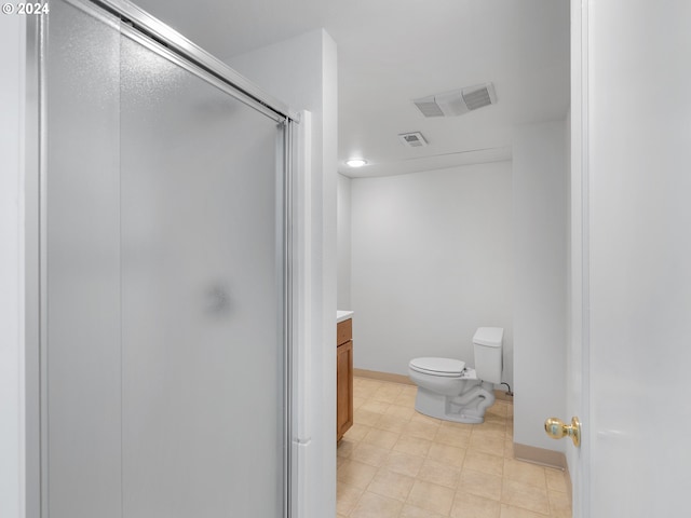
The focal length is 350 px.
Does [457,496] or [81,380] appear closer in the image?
[81,380]

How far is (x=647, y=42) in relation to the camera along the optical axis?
1.55ft

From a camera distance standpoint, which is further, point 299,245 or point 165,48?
point 299,245

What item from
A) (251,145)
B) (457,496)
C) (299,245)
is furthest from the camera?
(457,496)

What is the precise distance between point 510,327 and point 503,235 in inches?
36.4

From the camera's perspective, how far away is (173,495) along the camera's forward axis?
3.04ft

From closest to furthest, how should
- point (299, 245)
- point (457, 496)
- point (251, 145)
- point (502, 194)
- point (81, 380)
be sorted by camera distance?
point (81, 380), point (251, 145), point (299, 245), point (457, 496), point (502, 194)

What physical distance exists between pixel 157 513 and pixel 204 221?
0.76 metres

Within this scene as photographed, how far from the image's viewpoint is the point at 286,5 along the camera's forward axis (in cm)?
137

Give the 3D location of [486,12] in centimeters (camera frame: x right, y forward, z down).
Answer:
(57, 142, -99)

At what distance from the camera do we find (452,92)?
2.09 metres

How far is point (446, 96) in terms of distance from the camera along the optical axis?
2.13 m

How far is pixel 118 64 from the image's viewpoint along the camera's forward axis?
784 mm

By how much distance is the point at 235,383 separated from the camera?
3.75 ft

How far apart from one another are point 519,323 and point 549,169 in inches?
42.6

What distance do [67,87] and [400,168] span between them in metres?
3.39

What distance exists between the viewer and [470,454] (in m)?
2.54

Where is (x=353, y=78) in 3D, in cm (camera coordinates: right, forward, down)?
(4, 193, -99)

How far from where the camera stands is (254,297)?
1241 mm

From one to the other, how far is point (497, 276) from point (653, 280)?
3340 millimetres

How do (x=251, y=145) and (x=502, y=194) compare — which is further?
(x=502, y=194)

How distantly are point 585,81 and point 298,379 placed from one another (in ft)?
4.37

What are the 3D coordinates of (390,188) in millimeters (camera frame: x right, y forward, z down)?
(526, 4129, -830)
